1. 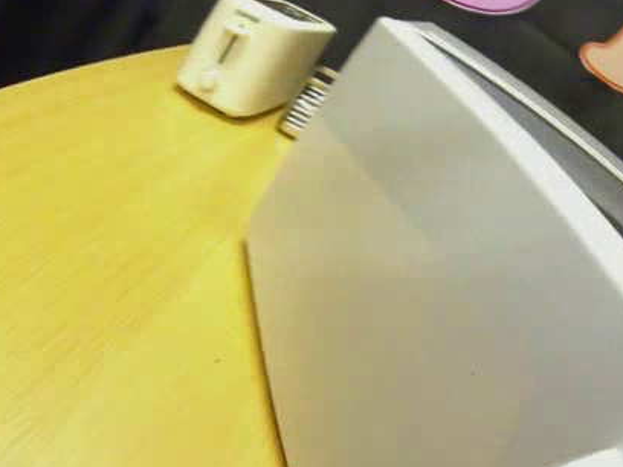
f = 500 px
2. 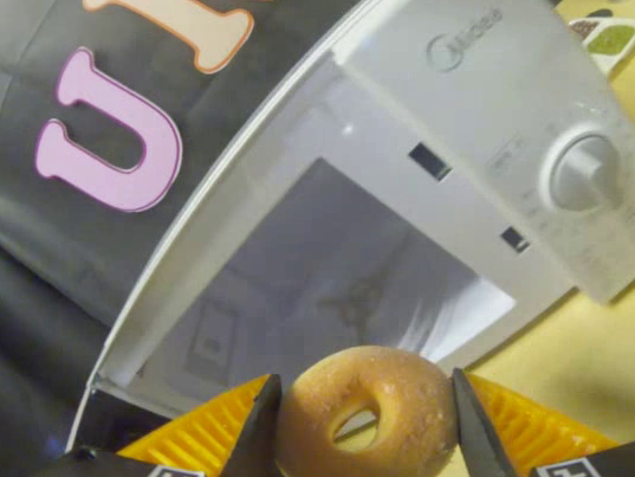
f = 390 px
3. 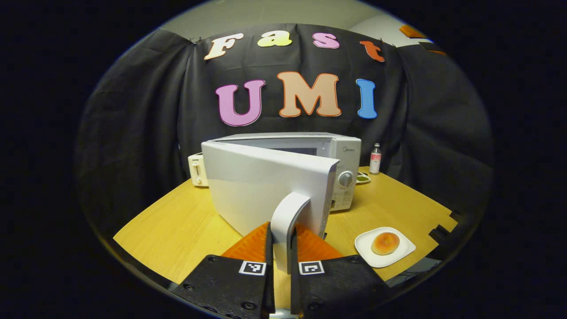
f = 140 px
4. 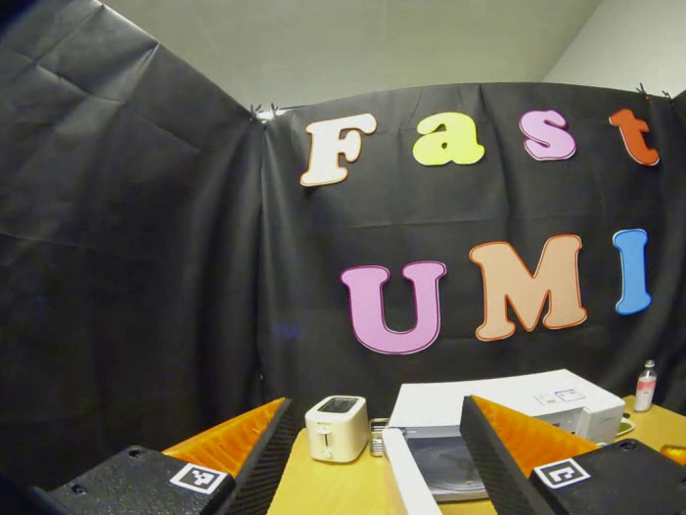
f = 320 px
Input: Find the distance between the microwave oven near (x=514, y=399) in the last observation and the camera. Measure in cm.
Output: 46.2 centimetres
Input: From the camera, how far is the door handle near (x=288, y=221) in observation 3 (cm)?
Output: 10.8 centimetres
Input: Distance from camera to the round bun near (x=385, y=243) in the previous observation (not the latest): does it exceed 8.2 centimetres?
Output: yes
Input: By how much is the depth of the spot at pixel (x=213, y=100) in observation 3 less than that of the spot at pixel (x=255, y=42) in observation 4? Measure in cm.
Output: 104.1 centimetres
